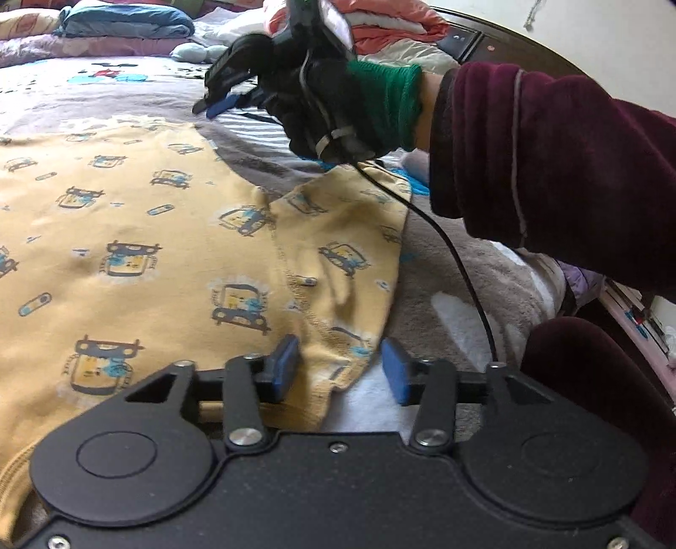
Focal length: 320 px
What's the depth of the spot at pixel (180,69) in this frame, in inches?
~23.4 in
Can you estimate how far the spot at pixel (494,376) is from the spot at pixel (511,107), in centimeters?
~15.2 cm
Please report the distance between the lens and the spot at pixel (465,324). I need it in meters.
~0.212 m
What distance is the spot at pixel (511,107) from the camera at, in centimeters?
~14.7 cm
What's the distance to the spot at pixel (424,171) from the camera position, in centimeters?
~41.5 cm
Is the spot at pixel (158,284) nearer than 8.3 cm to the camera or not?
No
